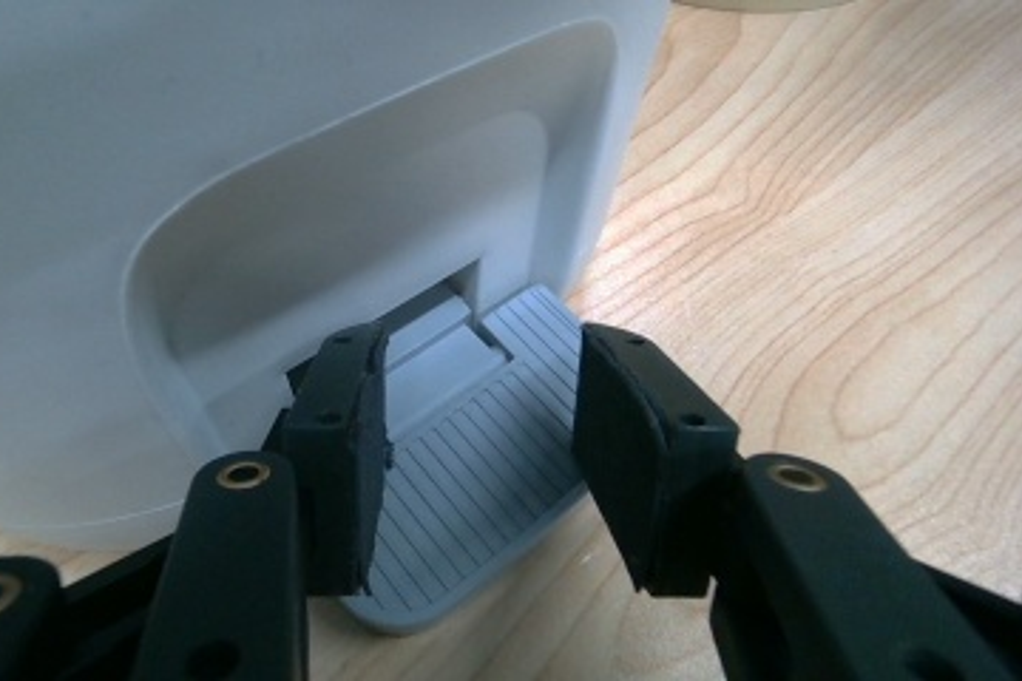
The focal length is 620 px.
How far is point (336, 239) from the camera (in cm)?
8.5
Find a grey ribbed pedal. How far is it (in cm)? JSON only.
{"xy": [484, 480], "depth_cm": 9.8}
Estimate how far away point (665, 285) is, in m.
0.149
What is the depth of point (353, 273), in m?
0.094
